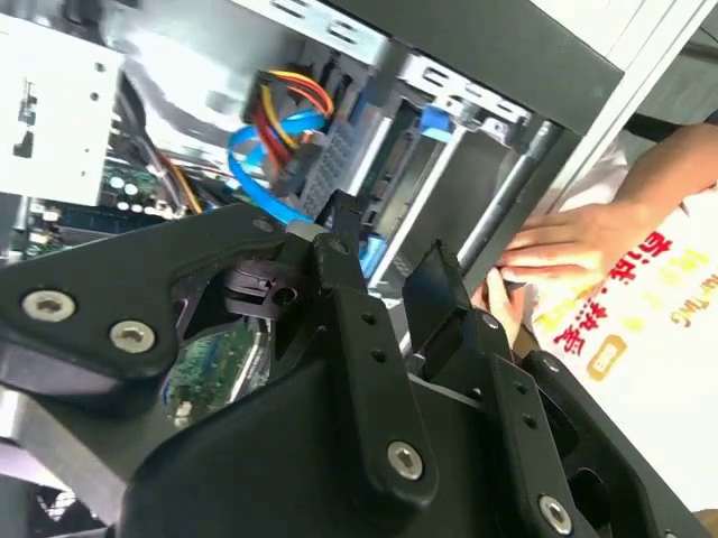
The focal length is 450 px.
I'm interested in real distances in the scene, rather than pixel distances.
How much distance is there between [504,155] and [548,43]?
0.073 m

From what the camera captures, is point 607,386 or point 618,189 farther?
point 607,386

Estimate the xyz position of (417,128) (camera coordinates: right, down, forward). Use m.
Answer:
(0.030, -0.069, 0.220)

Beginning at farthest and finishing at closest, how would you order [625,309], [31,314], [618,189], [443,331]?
[625,309] > [618,189] > [443,331] > [31,314]

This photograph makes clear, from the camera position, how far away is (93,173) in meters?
0.168

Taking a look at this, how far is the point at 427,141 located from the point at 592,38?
311 mm

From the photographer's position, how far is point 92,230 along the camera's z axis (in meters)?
0.300

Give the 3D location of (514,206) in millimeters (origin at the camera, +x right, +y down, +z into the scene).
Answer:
(90, -34, 253)

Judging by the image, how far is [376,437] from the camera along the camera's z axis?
6.4 centimetres

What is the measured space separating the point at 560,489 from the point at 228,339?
1.218 feet

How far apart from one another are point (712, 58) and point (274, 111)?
4.699ft

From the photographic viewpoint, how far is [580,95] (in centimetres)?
22.2

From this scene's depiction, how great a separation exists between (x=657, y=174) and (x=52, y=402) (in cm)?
68.8

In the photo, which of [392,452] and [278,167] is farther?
[278,167]

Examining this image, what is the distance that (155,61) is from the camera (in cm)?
29.4

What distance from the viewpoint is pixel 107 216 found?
0.314 meters

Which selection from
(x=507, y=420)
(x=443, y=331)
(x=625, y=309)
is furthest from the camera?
(x=625, y=309)

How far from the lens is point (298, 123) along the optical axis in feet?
0.793

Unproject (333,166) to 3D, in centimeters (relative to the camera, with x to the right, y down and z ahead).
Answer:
(-1.3, -5.8, 25.8)

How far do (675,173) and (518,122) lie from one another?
49.1cm

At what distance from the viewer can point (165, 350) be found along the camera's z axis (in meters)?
0.066

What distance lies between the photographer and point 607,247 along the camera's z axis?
0.488 m

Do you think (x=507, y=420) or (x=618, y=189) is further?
(x=618, y=189)
